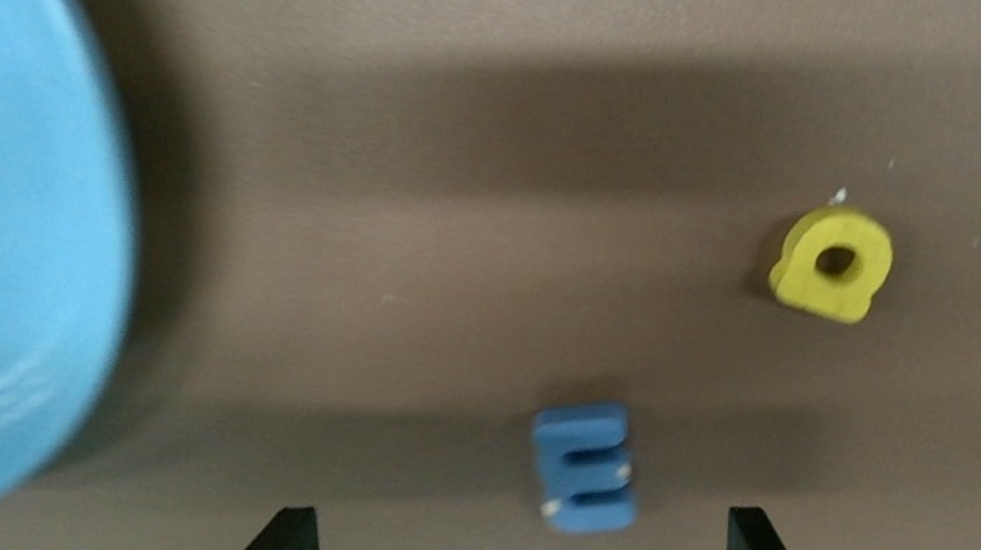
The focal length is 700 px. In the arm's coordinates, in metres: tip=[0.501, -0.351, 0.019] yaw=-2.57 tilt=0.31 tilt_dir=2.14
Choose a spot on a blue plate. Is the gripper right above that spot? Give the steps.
Blue plate: pixel (63, 226)
Where the gripper would land: (530, 453)
Error right in the image ≈ -0.095 m
Error up in the image ≈ 0.073 m
Image right, in the arm's axes = (cos(yaw), sin(yaw)) = (cos(-2.57), sin(-2.57)) = (-0.841, -0.541)
Image up, in the arm's axes = (-sin(yaw), cos(yaw)) = (0.541, -0.841)
Move = error right · image right + error up · image up = -0.095 · (-0.841, -0.541) + 0.073 · (0.541, -0.841) = (0.119, -0.010) m
Target = tip + move = (0.501, -0.351) + (0.119, -0.010) = (0.620, -0.361) m
Distance to move = √(0.119² + (-0.010)²) = 0.119 m
Lined up (within 0.02 m)? 0.119 ≥ 0.02, so no
